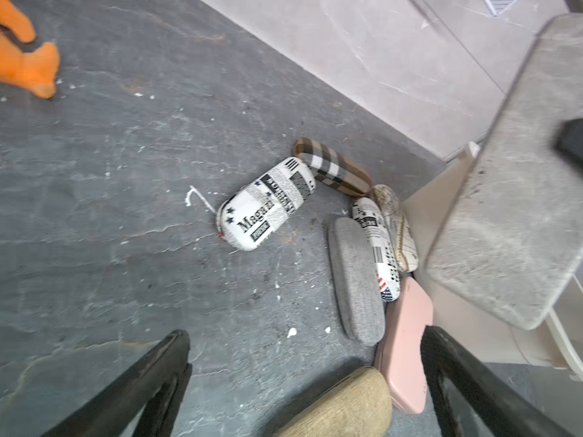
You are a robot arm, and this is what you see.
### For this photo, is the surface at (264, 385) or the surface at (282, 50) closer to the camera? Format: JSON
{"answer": "surface at (264, 385)"}

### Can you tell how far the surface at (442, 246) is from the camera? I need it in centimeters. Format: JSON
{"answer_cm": 15.3}

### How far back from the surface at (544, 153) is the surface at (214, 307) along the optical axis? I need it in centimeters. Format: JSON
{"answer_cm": 12.9}

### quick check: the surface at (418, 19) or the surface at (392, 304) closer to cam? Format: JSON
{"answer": "surface at (392, 304)"}

